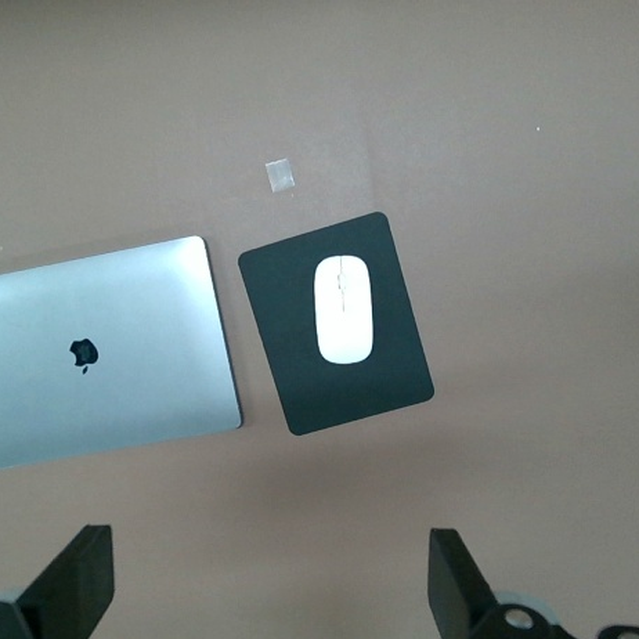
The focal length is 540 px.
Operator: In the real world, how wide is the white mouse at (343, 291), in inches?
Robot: Something like 2.3 in.
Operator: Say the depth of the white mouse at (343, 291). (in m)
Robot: Its depth is about 0.562 m.
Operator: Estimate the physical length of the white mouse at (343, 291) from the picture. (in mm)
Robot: I make the white mouse at (343, 291) about 114 mm.
